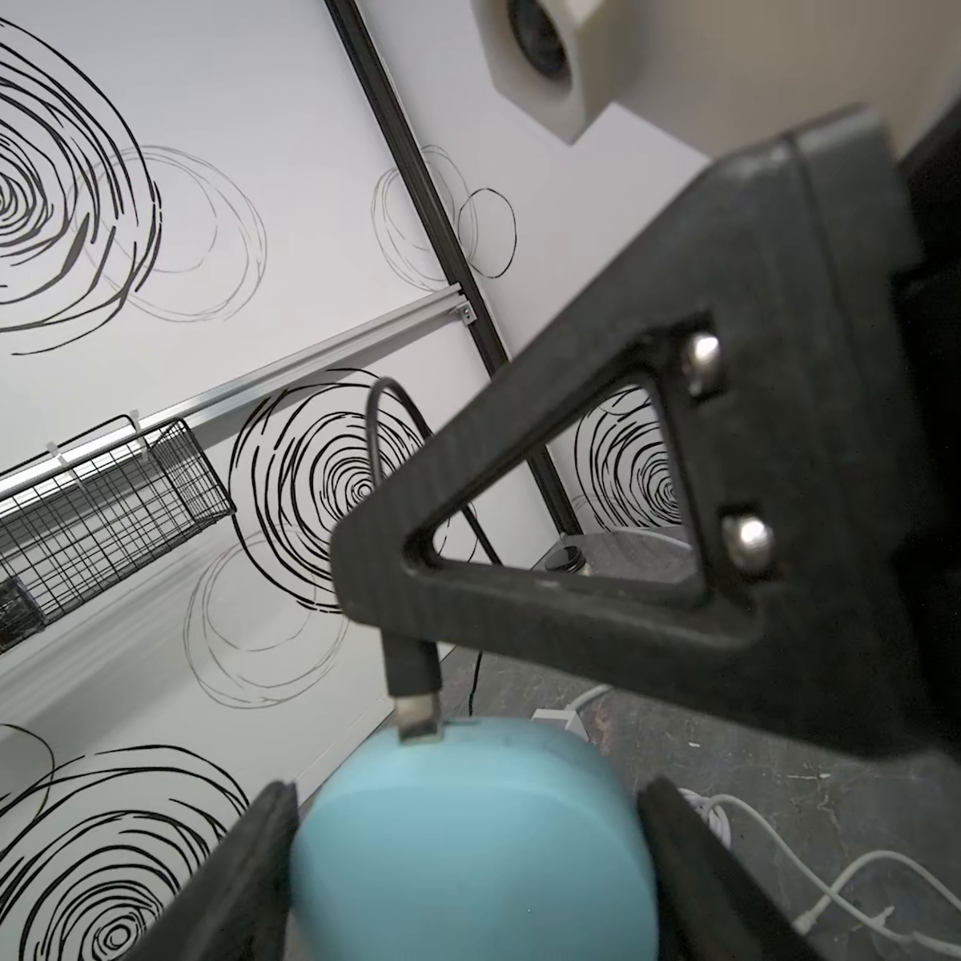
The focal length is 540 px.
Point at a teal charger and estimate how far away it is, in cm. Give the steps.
Pixel: (472, 842)
Edges: (295, 839), (644, 839)
Apparent size = 644 - 295 = 349 px
Actual size: about 5.1 cm
Depth = focal length * actual size / apparent size = 540 * 5.1 / 349 = 7.9 cm
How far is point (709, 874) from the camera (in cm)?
6.9
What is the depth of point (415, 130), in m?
0.840
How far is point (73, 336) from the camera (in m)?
0.558
